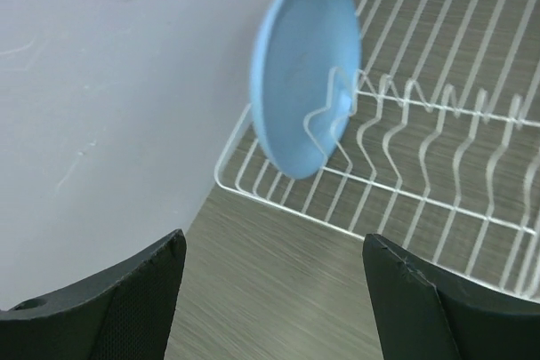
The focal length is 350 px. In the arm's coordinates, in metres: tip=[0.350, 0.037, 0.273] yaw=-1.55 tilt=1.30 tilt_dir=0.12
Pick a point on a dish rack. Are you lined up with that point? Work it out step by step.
Dish rack: pixel (447, 165)
Spot straight below the gripper: (360, 302)
Error right in the image ≈ 0.111 m
Error up in the image ≈ 0.139 m
Image right, in the arm's axes = (cos(yaw), sin(yaw)) = (cos(-1.55), sin(-1.55)) = (0.021, -1.000)
Image up, in the arm's axes = (-sin(yaw), cos(yaw)) = (1.000, 0.021)
Move = error right · image right + error up · image up = 0.111 · (0.021, -1.000) + 0.139 · (1.000, 0.021) = (0.141, -0.108) m
Goal = tip + move = (0.350, 0.037) + (0.141, -0.108) = (0.491, -0.071) m
Length of the move = √(0.141² + (-0.108)²) = 0.178 m
Lined up (within 0.02 m)? 0.178 ≥ 0.02, so no
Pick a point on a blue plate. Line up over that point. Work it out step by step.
Blue plate: pixel (309, 32)
Spot straight below the gripper: (360, 302)
Error right in the image ≈ -0.007 m
Error up in the image ≈ 0.238 m
Image right, in the arm's axes = (cos(yaw), sin(yaw)) = (cos(-1.55), sin(-1.55)) = (0.021, -1.000)
Image up, in the arm's axes = (-sin(yaw), cos(yaw)) = (1.000, 0.021)
Move = error right · image right + error up · image up = -0.007 · (0.021, -1.000) + 0.238 · (1.000, 0.021) = (0.238, 0.012) m
Goal = tip + move = (0.350, 0.037) + (0.238, 0.012) = (0.588, 0.049) m
Length of the move = √(0.238² + 0.012²) = 0.238 m
Lined up before moving (within 0.02 m)? 0.238 ≥ 0.02, so no
